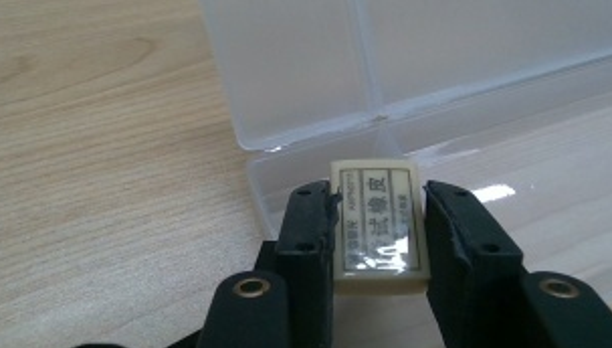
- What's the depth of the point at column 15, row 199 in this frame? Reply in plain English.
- I'd say 13.4 centimetres.
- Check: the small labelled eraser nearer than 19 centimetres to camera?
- Yes
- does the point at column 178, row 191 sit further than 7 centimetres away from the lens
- Yes
